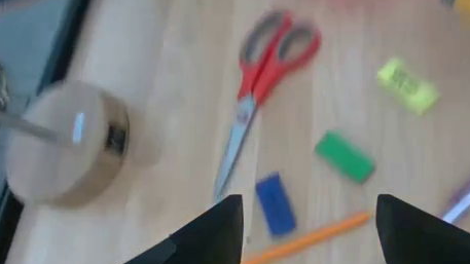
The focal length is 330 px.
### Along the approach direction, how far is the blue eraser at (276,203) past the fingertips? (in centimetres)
14 cm

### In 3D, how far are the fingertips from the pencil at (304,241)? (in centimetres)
14 cm

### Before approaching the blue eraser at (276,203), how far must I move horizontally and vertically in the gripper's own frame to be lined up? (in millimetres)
15 mm to the left and 72 mm down

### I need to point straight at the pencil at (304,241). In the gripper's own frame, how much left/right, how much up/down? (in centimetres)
1 cm to the right and 9 cm down

